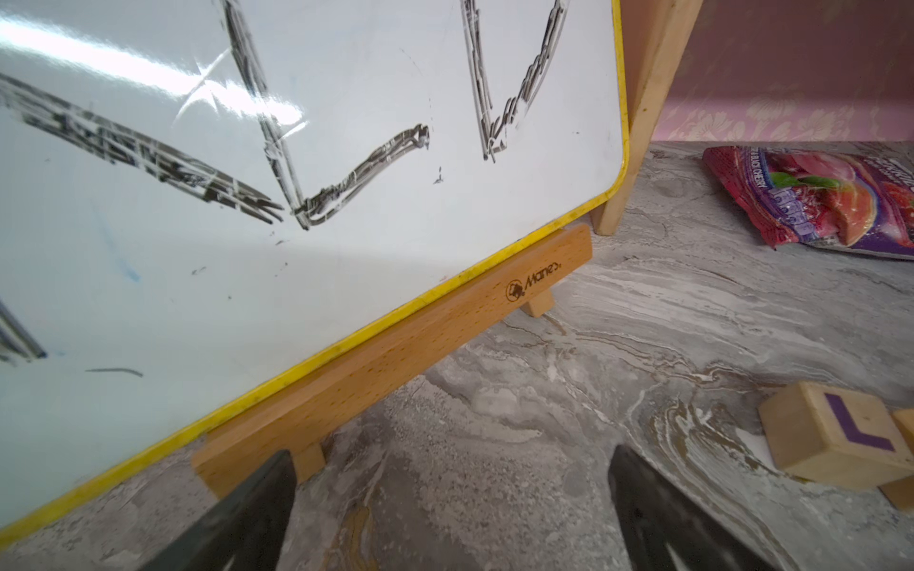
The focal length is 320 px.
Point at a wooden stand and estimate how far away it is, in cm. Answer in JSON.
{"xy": [309, 409], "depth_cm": 11.6}
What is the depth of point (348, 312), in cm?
13.6
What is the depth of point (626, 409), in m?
0.168
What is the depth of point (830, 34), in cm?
31.6
